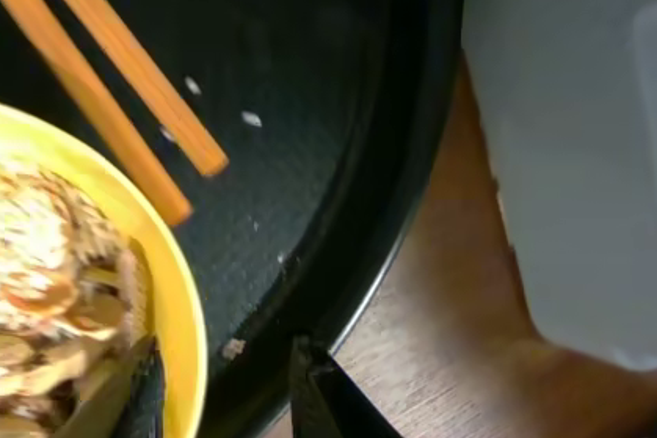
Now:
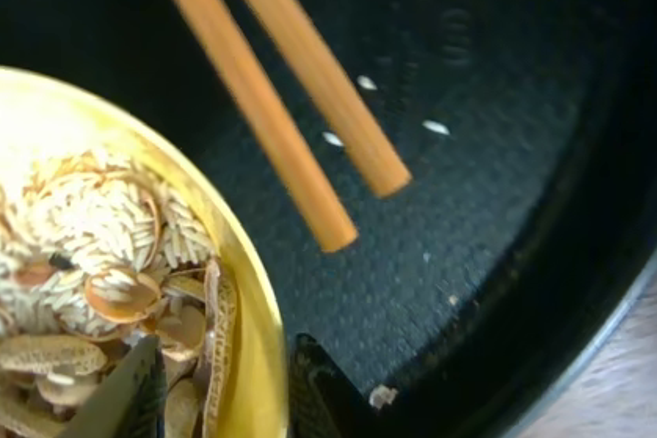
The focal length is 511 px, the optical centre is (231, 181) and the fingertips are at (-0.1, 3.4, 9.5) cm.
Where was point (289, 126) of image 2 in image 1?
[128, 128]
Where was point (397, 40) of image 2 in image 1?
[214, 51]
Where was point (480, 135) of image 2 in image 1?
[286, 123]
